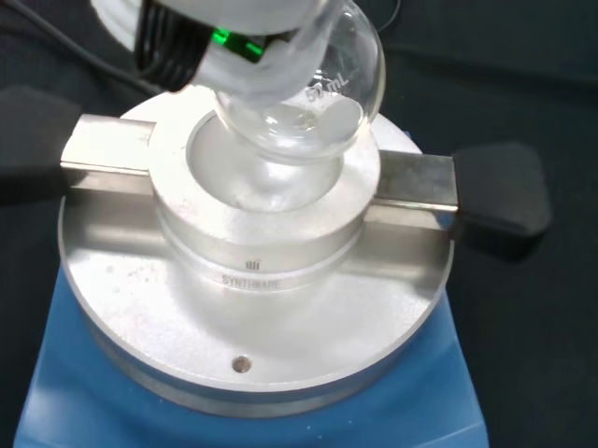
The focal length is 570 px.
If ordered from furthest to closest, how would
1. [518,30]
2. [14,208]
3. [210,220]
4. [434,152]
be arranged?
[518,30] > [434,152] > [14,208] > [210,220]

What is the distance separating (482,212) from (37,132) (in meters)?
0.15

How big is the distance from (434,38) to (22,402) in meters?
0.36

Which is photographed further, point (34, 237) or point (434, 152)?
point (434, 152)

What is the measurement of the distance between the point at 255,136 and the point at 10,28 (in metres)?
0.32

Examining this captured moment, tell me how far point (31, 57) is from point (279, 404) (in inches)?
12.34

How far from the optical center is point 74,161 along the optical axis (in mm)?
192

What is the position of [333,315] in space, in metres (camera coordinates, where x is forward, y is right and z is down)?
(0.192, 0.011, 0.031)

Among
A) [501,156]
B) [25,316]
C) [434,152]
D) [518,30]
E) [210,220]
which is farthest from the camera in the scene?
[518,30]

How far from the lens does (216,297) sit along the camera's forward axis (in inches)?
7.49

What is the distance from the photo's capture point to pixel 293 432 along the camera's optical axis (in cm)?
20.0

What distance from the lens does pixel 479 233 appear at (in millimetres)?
191

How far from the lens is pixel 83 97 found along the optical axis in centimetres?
36.9

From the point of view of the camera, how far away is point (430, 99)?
1.300 feet

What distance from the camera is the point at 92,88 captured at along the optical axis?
0.38m

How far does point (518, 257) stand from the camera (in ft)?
0.63

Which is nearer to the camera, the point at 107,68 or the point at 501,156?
the point at 501,156

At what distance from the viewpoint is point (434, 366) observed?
21.9 centimetres

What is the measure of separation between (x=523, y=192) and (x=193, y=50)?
123 mm

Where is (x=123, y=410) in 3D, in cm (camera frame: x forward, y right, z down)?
(20.1, -6.2, 6.5)

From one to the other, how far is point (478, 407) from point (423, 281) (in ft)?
0.17

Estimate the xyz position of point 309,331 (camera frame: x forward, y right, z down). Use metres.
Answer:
(0.188, 0.003, 0.035)
